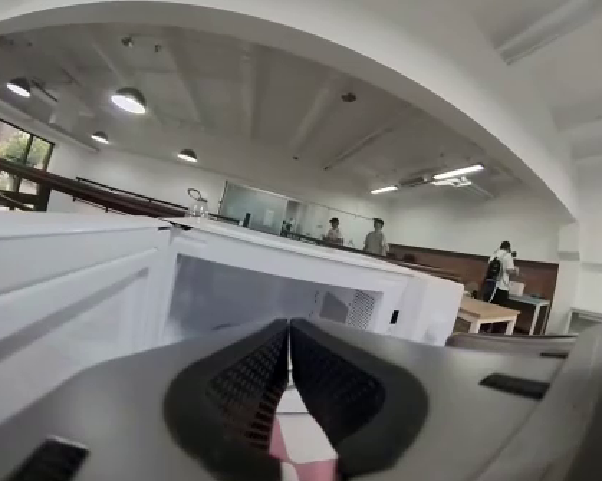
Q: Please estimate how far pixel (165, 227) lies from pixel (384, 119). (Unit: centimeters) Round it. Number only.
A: 338
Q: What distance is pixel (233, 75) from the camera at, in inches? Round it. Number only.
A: 92
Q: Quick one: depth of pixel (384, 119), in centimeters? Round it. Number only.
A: 277
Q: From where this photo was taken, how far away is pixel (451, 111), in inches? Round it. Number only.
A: 49
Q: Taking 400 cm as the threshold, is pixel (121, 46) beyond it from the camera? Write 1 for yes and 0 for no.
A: 0
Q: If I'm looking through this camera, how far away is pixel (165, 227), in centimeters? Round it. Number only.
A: 19
